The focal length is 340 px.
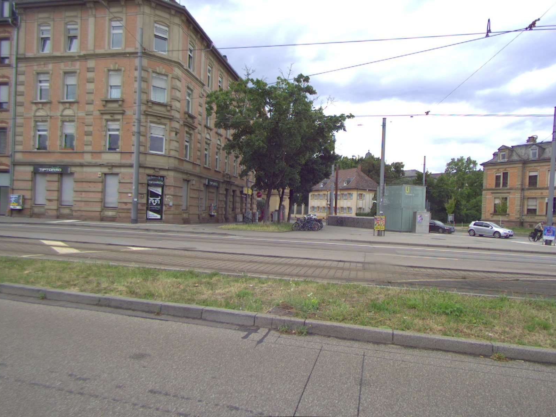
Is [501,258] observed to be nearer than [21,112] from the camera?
Yes

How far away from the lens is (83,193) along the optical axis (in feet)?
83.3

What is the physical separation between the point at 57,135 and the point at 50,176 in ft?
9.67

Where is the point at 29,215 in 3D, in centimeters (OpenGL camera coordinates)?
(-1761, -48, -2503)

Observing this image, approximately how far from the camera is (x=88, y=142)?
25.3 metres

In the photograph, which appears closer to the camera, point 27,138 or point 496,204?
point 27,138

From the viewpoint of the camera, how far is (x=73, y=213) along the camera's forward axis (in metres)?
25.7

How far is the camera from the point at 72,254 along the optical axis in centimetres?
873

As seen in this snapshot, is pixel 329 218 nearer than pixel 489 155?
Yes

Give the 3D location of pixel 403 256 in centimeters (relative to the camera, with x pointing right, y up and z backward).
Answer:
(409, -151, -1097)

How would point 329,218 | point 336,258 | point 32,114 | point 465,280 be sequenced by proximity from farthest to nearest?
point 329,218 > point 32,114 > point 336,258 > point 465,280

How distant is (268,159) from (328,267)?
18572 millimetres

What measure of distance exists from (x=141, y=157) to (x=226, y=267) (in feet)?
63.5

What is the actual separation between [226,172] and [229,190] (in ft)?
6.85

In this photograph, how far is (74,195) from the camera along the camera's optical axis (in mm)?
25694

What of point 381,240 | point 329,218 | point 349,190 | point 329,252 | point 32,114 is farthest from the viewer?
point 349,190

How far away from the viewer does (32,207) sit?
87.5ft

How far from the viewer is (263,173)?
31176mm

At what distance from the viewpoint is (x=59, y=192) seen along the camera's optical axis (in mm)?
26303

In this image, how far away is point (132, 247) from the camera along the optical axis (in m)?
10.6

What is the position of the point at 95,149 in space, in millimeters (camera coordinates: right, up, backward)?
(-13062, 4063, -25213)

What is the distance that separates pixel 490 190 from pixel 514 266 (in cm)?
5679

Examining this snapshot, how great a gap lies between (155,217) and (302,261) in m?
18.9
